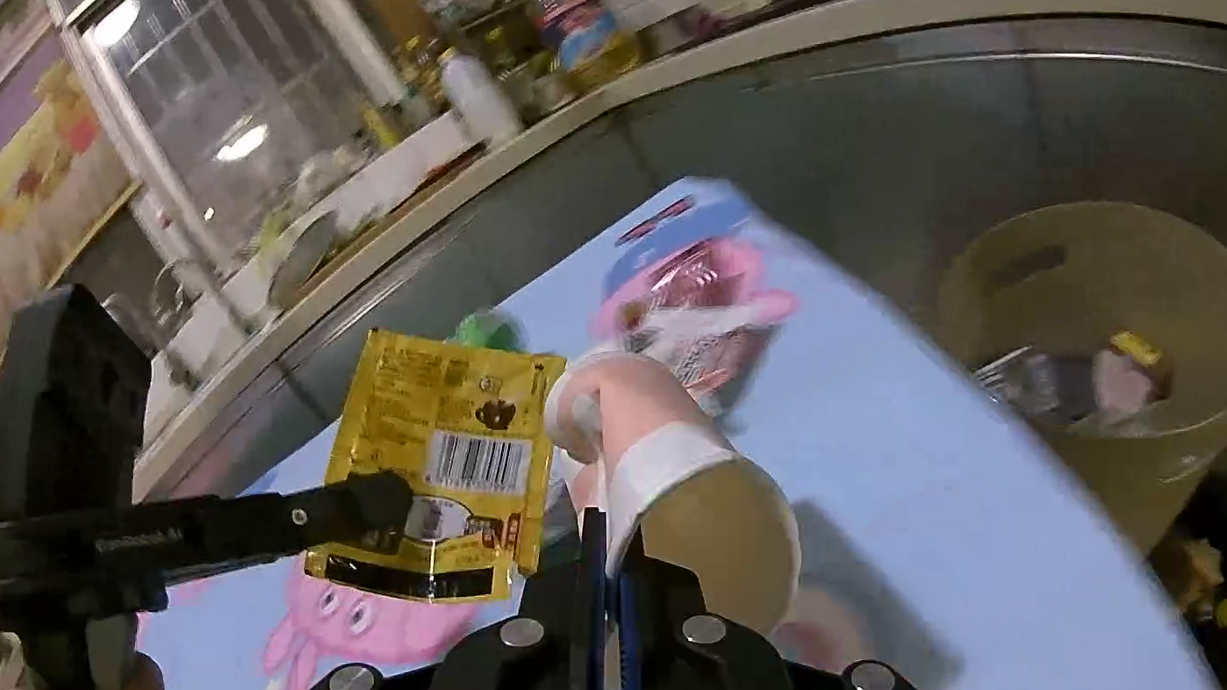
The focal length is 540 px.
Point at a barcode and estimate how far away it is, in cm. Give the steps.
Pixel: (456, 463)
Endpoints: (426, 458), (528, 468)
Span in pixels = sqrt((528 - 426)^2 + (468 - 458)^2) = 102 px
Real span ≈ 3.5 cm
Distance = focal length * real span / span in pixels = 540 * 3.5 / 102 = 18.5 cm
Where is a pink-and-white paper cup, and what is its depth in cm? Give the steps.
Pixel: (642, 456)
Endpoints: (606, 559), (728, 443)
Span in pixels = sqrt((728 - 606)^2 + (559 - 443)^2) = 168 px
Real span ≈ 3.5 cm
Distance = focal length * real span / span in pixels = 540 * 3.5 / 168 = 11.2 cm
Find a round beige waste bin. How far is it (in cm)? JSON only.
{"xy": [1061, 277], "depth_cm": 26.8}
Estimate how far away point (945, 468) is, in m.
0.168
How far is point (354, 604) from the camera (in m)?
0.299
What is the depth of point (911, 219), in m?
0.556
